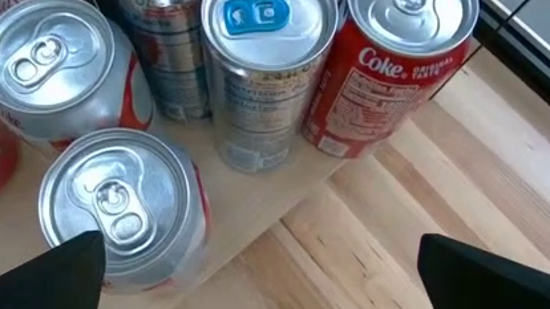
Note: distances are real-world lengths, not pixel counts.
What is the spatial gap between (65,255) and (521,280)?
87 mm

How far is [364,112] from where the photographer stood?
8.65 inches

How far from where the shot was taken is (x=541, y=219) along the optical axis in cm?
33.8

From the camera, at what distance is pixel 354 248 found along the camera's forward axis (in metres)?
0.32

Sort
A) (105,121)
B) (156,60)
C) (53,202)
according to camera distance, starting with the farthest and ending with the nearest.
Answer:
(156,60) → (105,121) → (53,202)

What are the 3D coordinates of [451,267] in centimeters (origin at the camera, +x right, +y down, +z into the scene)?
(3.8, 2.5, 9.6)

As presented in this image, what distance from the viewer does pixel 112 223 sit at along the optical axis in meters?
0.15

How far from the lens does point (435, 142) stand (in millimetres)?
352

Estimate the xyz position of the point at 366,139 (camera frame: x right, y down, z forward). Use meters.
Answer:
(0.052, -0.008, 0.255)

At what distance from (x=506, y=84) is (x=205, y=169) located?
10.32 inches

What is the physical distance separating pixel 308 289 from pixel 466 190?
0.14m

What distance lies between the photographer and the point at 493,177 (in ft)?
1.14

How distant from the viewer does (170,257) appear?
0.15 m

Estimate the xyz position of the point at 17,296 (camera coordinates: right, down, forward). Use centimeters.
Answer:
(-4.2, 2.3, 6.4)

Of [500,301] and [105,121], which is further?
[105,121]

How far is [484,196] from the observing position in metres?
0.34

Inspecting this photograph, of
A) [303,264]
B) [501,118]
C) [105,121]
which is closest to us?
[105,121]

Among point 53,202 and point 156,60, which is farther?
point 156,60

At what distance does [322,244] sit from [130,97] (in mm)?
189

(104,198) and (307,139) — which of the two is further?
(307,139)

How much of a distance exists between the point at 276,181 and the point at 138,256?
147 millimetres

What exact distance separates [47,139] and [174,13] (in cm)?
7.4

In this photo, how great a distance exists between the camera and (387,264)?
0.32 metres
